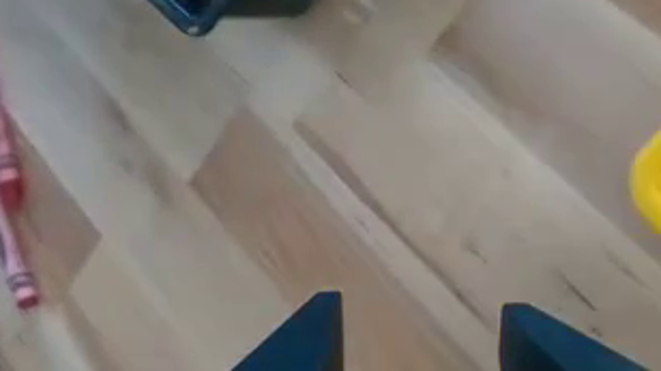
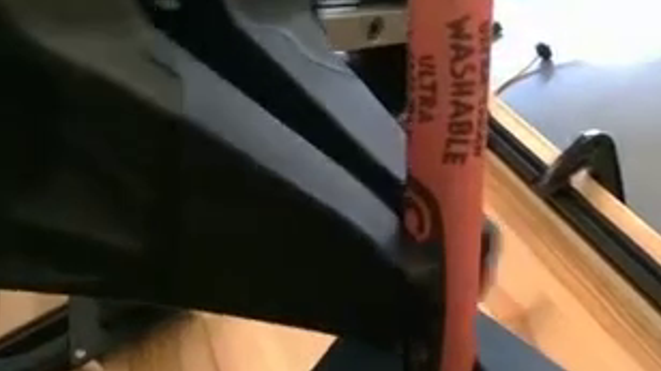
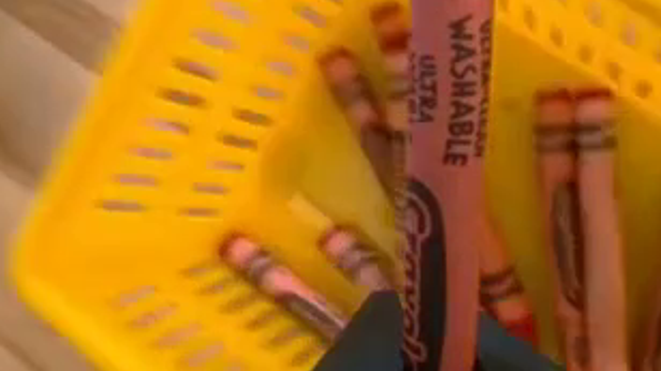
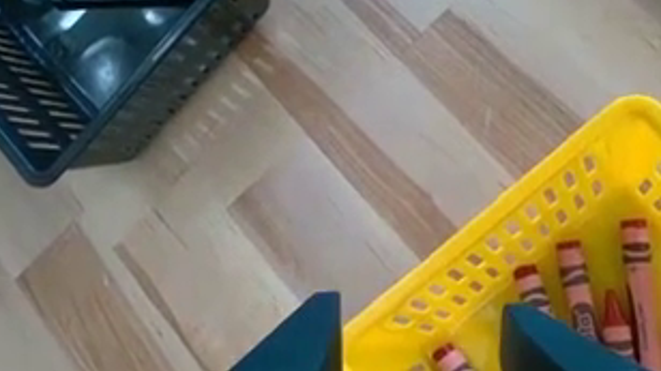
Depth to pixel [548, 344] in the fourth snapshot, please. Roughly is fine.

9 centimetres

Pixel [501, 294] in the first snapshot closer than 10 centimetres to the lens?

No

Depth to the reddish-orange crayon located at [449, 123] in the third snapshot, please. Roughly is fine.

7 centimetres

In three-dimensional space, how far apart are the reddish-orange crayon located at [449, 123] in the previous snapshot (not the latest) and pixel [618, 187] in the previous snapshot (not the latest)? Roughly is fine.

10 centimetres

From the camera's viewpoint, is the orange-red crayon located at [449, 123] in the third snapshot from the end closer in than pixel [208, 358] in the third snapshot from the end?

Yes

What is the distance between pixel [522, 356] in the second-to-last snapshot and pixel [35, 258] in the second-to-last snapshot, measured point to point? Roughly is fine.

10 centimetres

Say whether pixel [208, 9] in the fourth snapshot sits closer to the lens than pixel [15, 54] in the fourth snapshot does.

Yes

